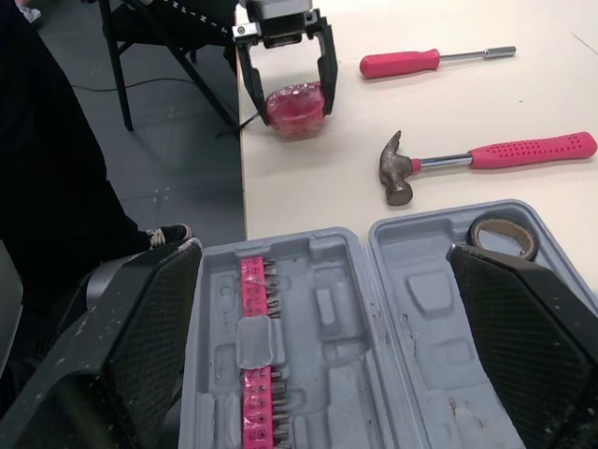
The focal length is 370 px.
- the spot at [581, 166] observed depth (inches): 11.6
- the spot at [234, 389] to the spot at [442, 215] dist (inches): 7.1
- depth at the spot at [266, 152] (inches): 13.9
- est. distance the spot at [394, 210] to the spot at [581, 166] (inches): 6.3
- distance camera to the spot at [234, 389] (inches): 8.5
- the spot at [299, 341] depth value (inches): 9.1
